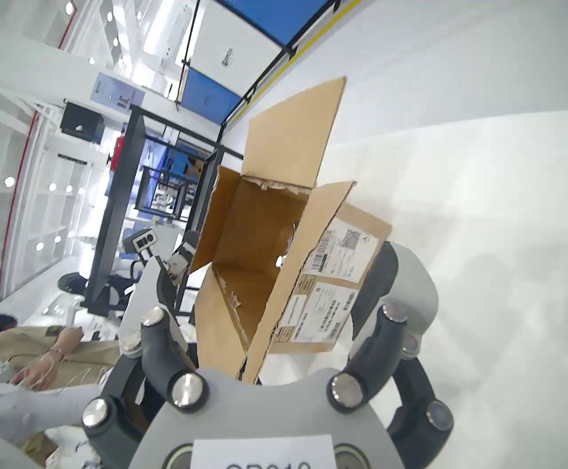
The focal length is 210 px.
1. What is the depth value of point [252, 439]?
Point [252, 439] sits about 2.0 inches away.
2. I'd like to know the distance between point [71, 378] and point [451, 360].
Somewhere around 47.9 inches.
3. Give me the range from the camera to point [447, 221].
10.1 inches, roughly.
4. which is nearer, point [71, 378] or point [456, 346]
Point [456, 346] is in front.
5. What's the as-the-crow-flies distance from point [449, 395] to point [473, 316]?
roughly 3.5 inches
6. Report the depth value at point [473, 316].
8.5 inches, roughly.
